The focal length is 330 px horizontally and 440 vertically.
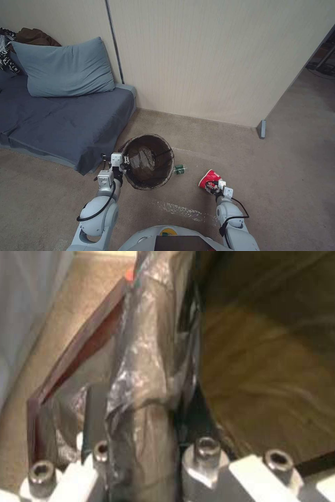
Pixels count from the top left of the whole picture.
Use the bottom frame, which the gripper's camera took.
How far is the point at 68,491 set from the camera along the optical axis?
85 millimetres

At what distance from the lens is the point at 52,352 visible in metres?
0.684

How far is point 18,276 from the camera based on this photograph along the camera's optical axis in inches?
18.51

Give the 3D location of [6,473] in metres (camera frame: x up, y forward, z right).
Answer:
(-0.122, 0.503, -0.265)

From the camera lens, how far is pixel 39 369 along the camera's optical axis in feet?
2.127

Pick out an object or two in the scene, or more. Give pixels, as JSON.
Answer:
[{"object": "bin", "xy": [296, 319]}]

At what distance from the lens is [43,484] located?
0.092 meters

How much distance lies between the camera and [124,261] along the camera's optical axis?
924mm

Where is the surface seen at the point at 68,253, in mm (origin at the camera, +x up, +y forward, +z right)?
(237, 801, -255)

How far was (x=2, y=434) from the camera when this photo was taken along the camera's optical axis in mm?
549

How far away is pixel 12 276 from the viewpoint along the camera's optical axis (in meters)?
0.450
